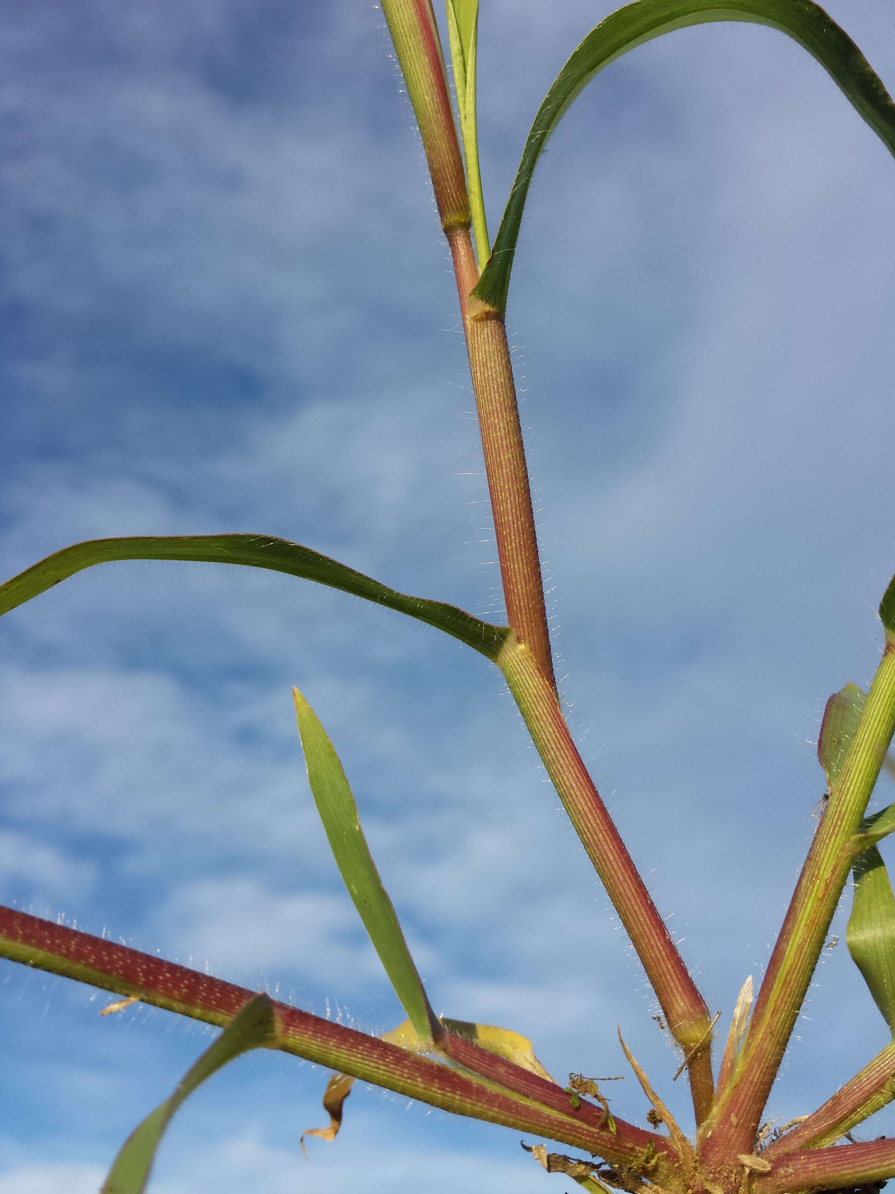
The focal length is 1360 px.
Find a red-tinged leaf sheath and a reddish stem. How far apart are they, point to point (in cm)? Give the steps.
Red-tinged leaf sheath: at (616, 871), depth ≈ 10.7 cm
Reddish stem: at (504, 459), depth ≈ 11.6 cm
Offset in the image plane ≈ 3.4 cm
Depth offset = 11.6 − 10.7 = 0.9 cm
Total distance = √(offset in the image plane² + depth offset²) = √(3.4² + 0.9²) = 3.5 cm
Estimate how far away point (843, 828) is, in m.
0.107
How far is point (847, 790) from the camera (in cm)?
10.8
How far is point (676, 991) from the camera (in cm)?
10.6
